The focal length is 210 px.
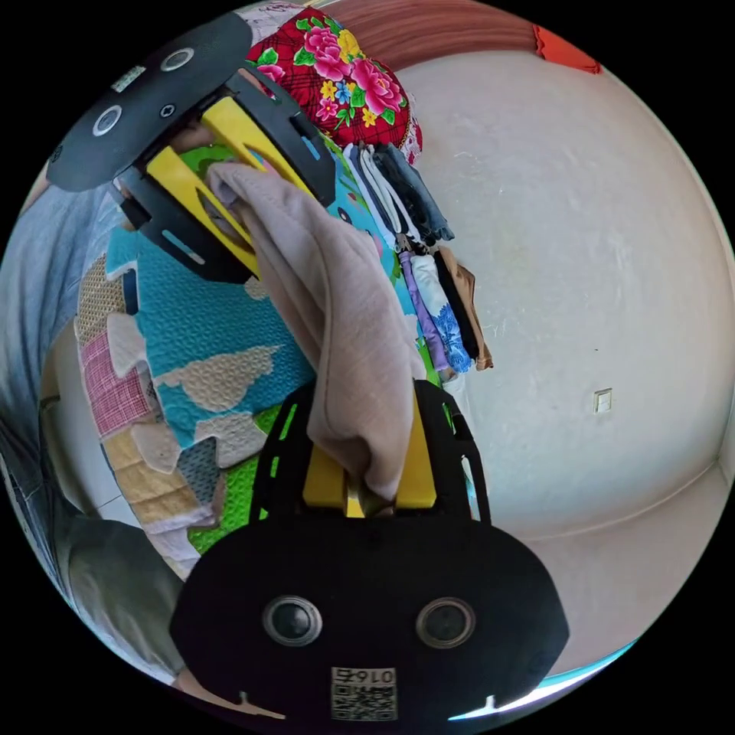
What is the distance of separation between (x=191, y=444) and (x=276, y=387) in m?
0.090

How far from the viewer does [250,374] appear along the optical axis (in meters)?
0.167

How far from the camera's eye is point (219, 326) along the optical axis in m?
0.150

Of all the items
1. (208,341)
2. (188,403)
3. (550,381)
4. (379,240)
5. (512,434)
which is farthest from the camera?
(512,434)

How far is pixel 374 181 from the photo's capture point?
0.495 meters

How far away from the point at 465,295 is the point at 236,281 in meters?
0.725

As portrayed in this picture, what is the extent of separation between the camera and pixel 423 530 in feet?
0.151

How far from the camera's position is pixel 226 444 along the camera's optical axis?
0.135 m

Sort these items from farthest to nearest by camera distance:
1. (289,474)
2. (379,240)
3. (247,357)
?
(379,240) > (247,357) > (289,474)

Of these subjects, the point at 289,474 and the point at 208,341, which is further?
the point at 208,341

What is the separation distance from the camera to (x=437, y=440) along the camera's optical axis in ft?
0.249

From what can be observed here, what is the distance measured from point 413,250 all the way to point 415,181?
0.227m

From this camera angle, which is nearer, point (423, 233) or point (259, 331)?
point (259, 331)

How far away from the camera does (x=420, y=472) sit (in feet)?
0.215

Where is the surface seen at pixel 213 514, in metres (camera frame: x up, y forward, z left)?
(-0.102, 0.110, 0.113)

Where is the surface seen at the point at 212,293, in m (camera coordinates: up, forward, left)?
(0.068, 0.148, 0.135)

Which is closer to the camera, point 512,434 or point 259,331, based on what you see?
point 259,331

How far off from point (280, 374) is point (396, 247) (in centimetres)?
59.7

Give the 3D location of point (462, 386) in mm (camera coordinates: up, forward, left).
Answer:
(-47, 739, -335)

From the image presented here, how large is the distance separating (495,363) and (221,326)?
1043 millimetres

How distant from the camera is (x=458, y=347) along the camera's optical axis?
0.588m

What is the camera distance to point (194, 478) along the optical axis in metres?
0.109

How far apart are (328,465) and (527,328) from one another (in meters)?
1.035
